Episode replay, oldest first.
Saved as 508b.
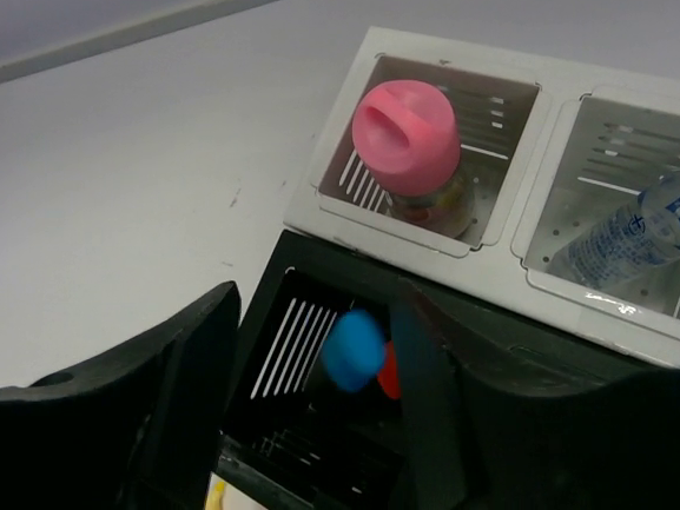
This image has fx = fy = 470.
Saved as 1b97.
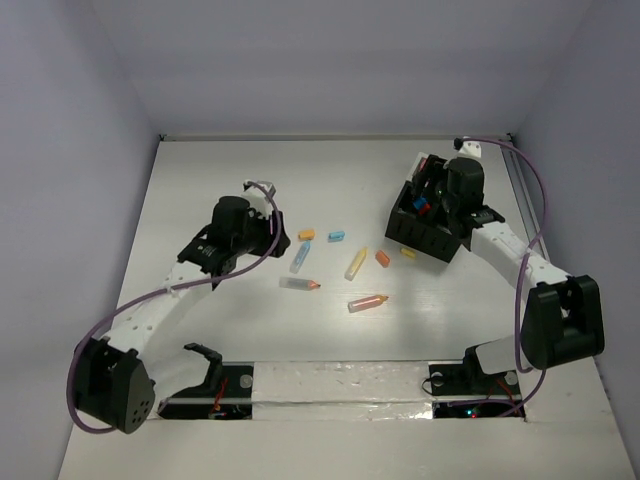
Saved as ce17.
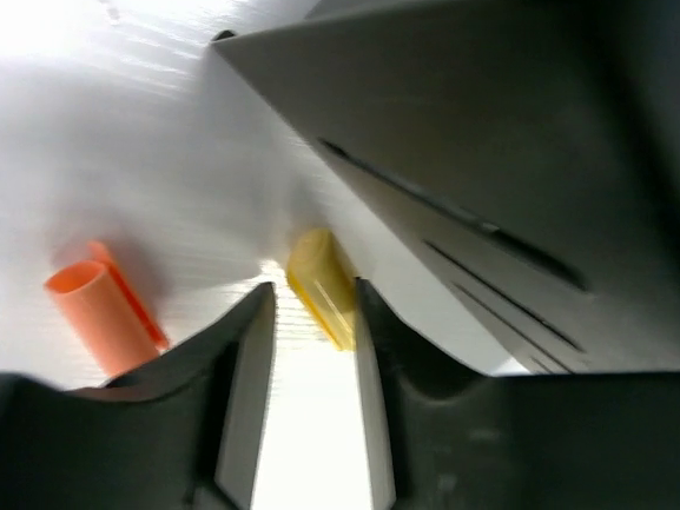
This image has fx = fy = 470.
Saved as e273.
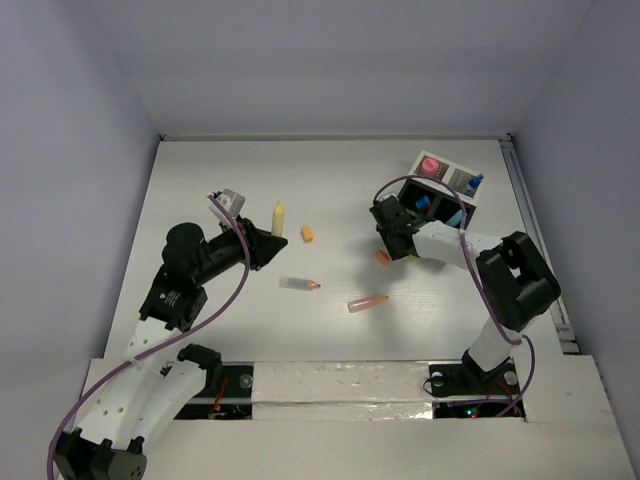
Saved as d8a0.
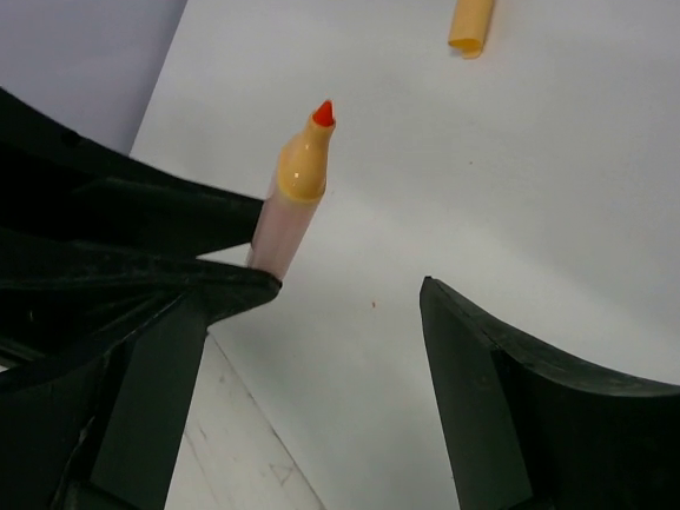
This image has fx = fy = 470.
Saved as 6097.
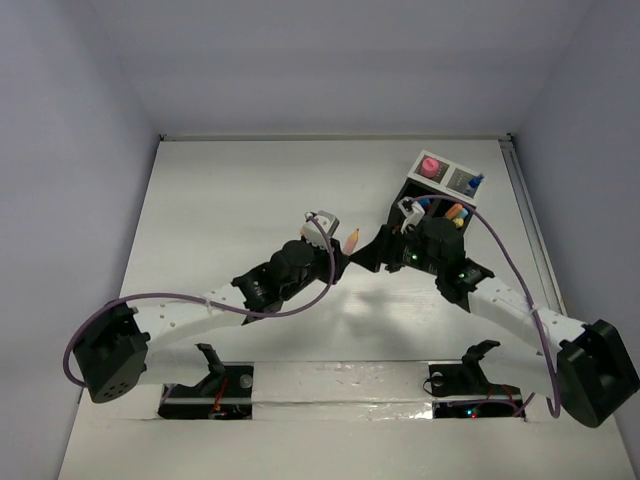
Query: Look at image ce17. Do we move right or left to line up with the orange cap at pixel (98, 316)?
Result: left
